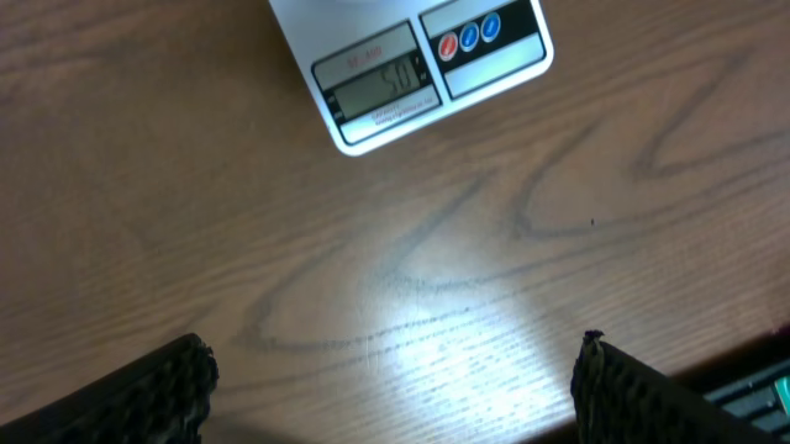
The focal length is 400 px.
The image puts the scale at a depth of 249 millimeters.
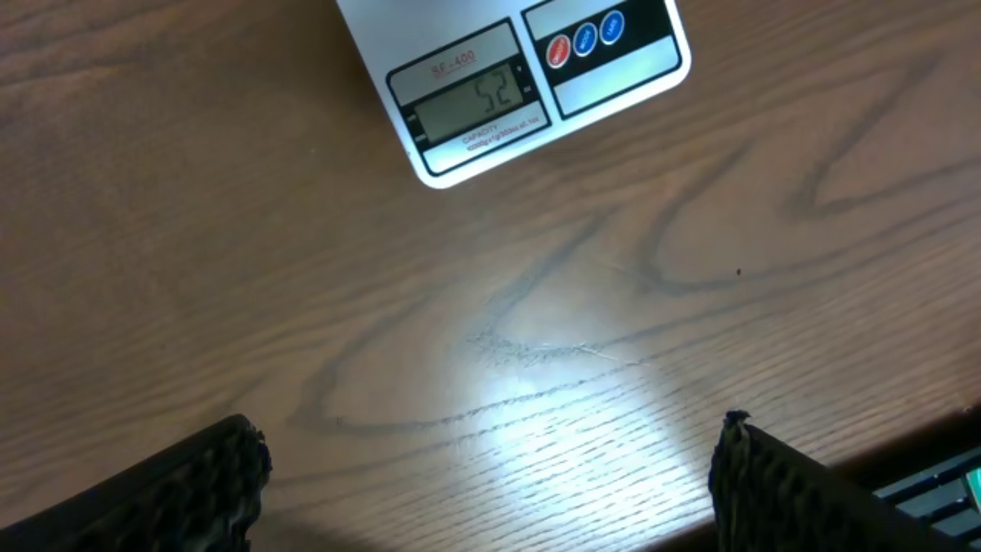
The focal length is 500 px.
The image puts the display at a depth of 249 millimeters.
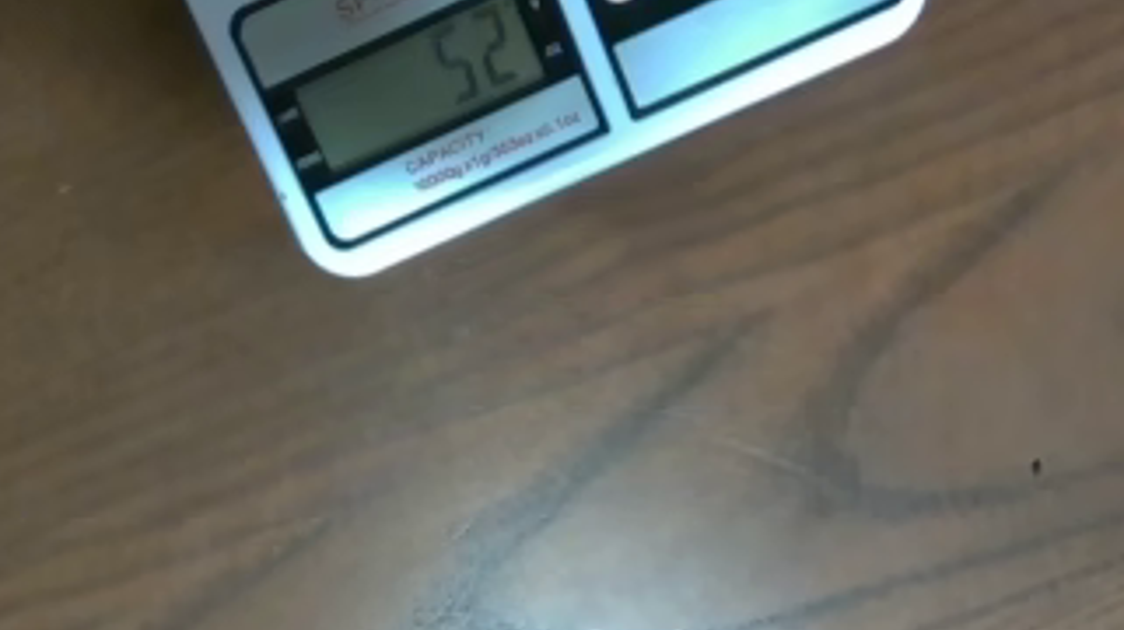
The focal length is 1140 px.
The image puts the white digital kitchen scale at a depth of 246 millimeters.
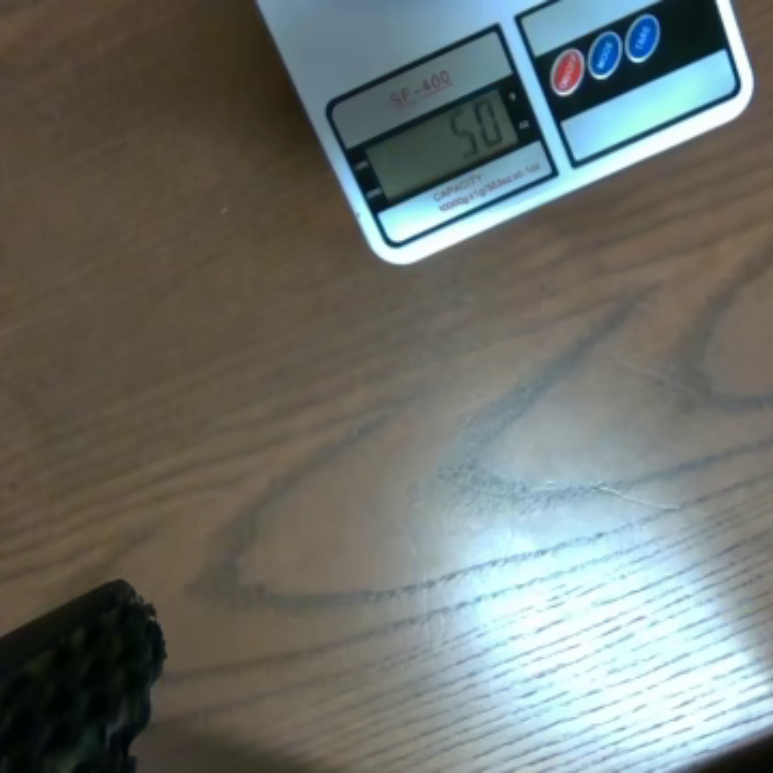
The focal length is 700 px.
The image puts the display at a depth of 249 millimeters.
